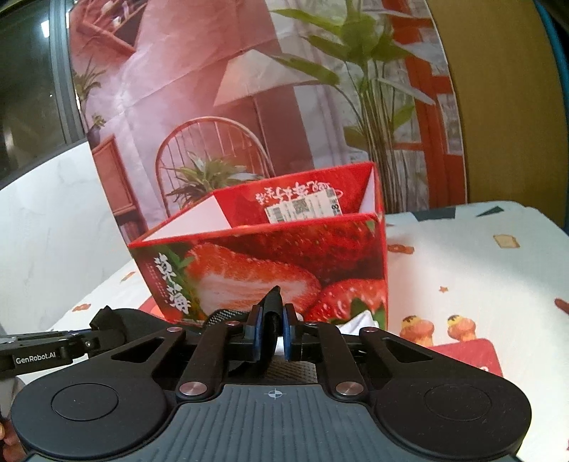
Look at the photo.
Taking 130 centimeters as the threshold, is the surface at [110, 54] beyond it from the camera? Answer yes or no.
No
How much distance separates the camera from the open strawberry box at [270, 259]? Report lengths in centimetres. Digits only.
24.5
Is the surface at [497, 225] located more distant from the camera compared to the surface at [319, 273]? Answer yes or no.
Yes
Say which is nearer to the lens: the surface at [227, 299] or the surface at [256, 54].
surface at [227, 299]
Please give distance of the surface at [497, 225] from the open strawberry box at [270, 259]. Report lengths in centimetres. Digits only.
40.9
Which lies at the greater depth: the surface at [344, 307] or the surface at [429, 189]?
surface at [429, 189]
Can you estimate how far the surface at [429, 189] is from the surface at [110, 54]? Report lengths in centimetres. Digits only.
114.1
